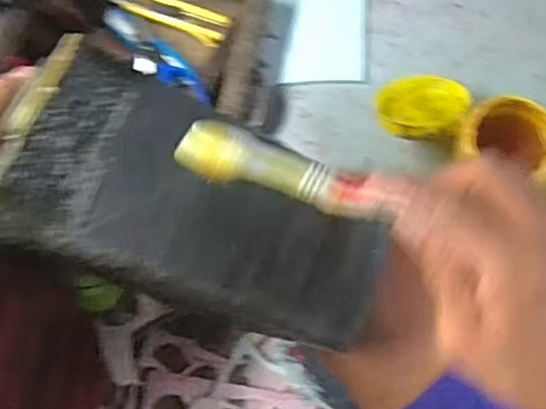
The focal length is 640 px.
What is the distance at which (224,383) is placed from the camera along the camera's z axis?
1.103 meters

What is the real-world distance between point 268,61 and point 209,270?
379mm

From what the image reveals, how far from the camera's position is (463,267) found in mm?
309

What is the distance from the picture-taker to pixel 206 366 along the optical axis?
1.115m

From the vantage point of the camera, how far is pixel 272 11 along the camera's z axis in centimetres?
72.7

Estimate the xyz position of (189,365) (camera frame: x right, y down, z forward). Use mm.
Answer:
(-123, 258, 1125)

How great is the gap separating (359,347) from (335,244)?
0.337 ft

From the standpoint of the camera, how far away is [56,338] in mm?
982

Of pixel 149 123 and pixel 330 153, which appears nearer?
pixel 149 123

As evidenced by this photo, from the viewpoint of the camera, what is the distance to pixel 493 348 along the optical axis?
302 mm

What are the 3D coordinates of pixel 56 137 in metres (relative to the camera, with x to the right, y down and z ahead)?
(-0.105, -0.036, 0.352)

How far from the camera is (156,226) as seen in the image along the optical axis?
37.5 cm

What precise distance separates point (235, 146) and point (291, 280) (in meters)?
0.107

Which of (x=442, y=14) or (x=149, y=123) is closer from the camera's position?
(x=149, y=123)

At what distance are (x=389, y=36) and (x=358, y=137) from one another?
0.415ft

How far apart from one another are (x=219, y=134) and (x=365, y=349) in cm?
21.8

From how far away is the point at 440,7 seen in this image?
2.285 feet

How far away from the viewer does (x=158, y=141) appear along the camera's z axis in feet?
1.222

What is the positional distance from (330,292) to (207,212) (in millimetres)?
94

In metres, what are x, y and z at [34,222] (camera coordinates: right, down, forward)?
(-0.112, 0.007, 0.348)
